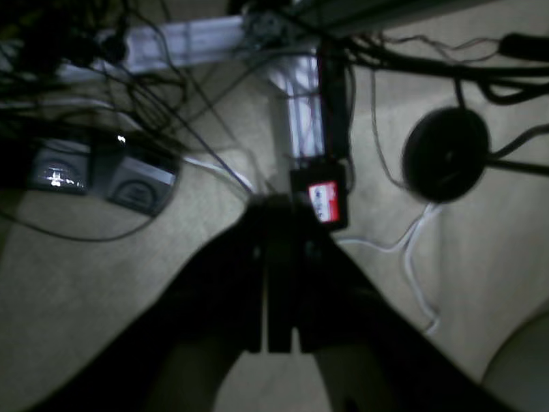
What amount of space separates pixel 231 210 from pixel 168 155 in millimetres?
146

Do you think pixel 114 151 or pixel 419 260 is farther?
pixel 419 260

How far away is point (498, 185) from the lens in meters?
0.857

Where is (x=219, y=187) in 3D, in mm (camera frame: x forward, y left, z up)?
(665, 99, 32)

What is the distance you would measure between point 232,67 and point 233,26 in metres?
0.078

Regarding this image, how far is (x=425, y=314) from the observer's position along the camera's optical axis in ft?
3.017

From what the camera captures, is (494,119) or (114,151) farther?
(494,119)

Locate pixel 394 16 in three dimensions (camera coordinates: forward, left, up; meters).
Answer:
(0.350, -0.111, 0.175)

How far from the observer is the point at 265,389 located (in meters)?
0.774

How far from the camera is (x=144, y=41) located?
527 mm

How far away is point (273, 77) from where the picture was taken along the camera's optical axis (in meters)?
0.598

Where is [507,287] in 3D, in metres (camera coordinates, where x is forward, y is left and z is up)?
(0.955, -0.608, -0.213)

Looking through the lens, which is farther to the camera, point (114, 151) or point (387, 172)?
point (387, 172)

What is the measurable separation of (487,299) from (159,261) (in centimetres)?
82.5

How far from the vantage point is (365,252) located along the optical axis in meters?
0.829

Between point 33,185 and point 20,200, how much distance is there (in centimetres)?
6.1

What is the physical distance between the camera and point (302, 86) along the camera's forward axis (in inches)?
22.91

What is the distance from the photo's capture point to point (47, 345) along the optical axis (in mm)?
647

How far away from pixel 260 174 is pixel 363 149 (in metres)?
0.227

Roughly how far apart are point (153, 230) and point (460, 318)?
0.795 meters

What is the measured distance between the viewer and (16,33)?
44.6cm
